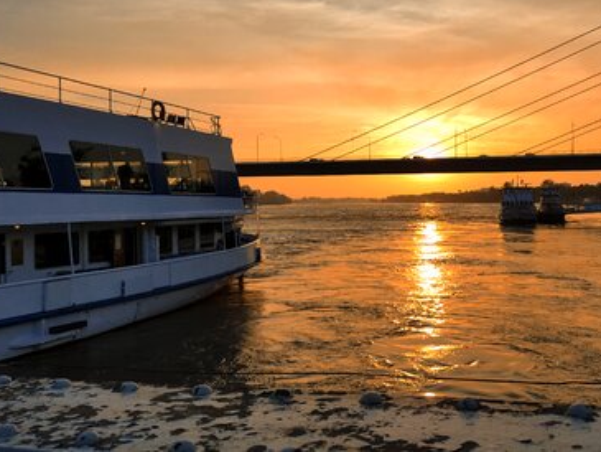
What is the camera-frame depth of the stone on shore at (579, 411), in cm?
543.4
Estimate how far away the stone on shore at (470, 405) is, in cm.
571.3
